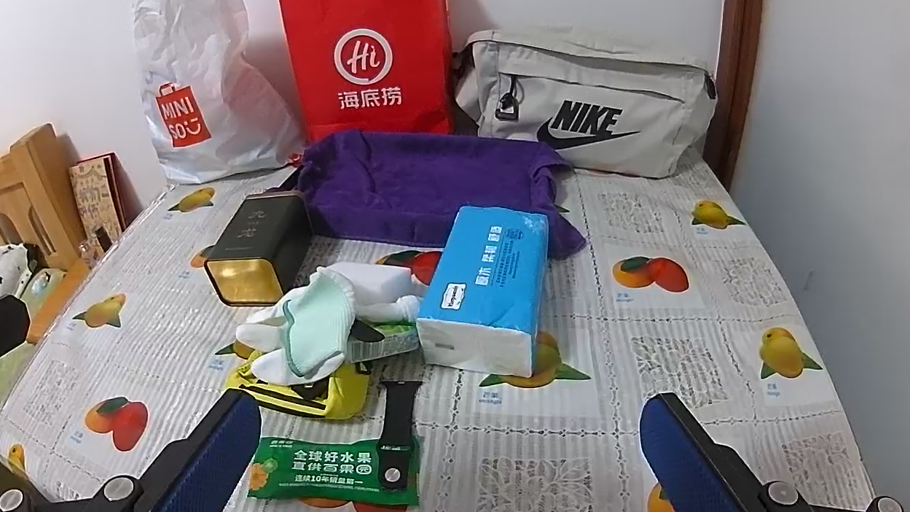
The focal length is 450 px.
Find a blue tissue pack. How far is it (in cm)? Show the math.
Position in the image: (479, 307)
Edges: (430, 282), (540, 296)
Size in pixels = sqrt((540 - 430)^2 + (296 - 282)^2) = 111 px
Actual size: about 8.8 cm
Distance = focal length * actual size / size in pixels = 450 * 8.8 / 111 = 35.7 cm
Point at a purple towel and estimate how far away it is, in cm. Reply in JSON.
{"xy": [366, 185], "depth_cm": 58.3}
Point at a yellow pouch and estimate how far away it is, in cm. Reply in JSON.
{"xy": [338, 395], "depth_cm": 30.9}
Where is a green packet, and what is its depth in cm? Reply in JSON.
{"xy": [289, 468], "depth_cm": 28.7}
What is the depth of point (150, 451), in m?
0.297
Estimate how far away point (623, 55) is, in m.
0.533
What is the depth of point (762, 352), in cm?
33.9
